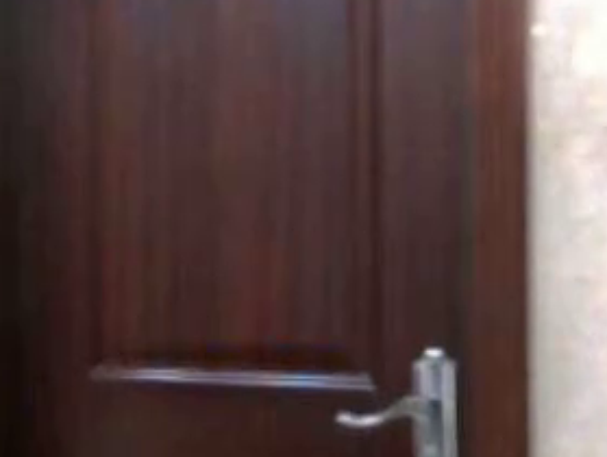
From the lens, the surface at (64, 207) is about 41.3 inches away.
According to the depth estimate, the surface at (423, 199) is 33.3 inches from the camera.
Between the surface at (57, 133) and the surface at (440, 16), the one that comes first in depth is the surface at (440, 16).
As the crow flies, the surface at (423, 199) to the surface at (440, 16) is 6.2 inches.
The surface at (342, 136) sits 35.1 inches from the camera.
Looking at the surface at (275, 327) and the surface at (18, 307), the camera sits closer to the surface at (275, 327).
